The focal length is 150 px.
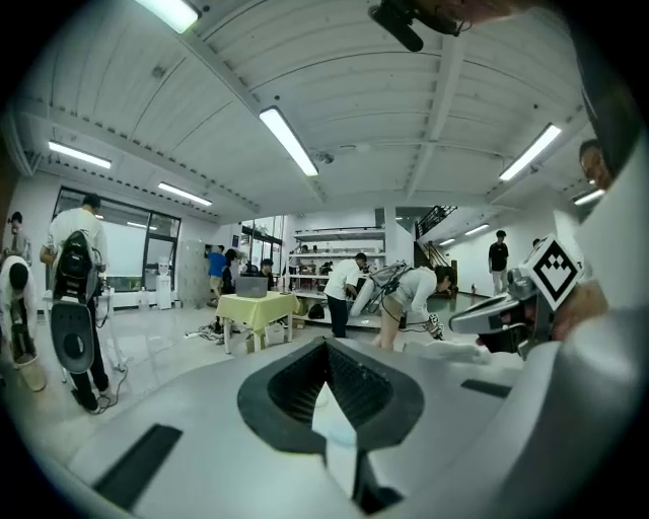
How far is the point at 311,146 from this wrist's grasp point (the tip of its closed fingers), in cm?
240.3

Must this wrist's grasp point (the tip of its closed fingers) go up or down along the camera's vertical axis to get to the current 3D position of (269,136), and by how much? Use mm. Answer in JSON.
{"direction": "up", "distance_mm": 1689}

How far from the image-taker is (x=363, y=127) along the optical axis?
1.466 m

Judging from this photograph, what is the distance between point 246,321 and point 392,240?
2.646m

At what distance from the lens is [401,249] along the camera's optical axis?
4.266m

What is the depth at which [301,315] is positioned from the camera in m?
2.952

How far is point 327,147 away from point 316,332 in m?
2.916

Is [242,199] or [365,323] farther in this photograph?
[242,199]

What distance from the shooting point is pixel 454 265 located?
12.850ft

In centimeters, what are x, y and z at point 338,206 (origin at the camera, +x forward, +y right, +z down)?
(327.0, 33.5, -123.4)

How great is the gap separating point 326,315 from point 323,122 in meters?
2.990

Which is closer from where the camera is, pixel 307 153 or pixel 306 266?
pixel 307 153

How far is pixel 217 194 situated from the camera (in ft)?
8.821

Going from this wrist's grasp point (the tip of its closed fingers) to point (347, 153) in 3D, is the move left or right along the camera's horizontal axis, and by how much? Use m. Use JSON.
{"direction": "right", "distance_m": 0.347}

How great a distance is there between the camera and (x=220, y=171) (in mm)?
2232

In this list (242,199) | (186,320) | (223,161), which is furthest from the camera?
(242,199)

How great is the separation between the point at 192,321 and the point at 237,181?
2.934 m

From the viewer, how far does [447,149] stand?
1508 mm

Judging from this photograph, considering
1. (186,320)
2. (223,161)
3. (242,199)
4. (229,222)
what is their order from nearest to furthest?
1. (223,161)
2. (186,320)
3. (242,199)
4. (229,222)

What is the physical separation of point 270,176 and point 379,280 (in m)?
2.590

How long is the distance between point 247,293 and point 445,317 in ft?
13.069

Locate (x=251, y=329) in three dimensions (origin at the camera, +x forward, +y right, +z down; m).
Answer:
(2.446, -1.255, 1.206)

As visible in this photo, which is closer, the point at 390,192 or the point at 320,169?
the point at 320,169

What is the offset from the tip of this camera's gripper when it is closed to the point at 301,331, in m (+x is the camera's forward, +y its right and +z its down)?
(2.440, -0.383, 1.182)

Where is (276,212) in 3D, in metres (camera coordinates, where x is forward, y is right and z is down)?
(3.726, -1.192, -1.269)

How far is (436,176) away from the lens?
7.140 feet

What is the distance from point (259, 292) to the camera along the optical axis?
169.4 cm
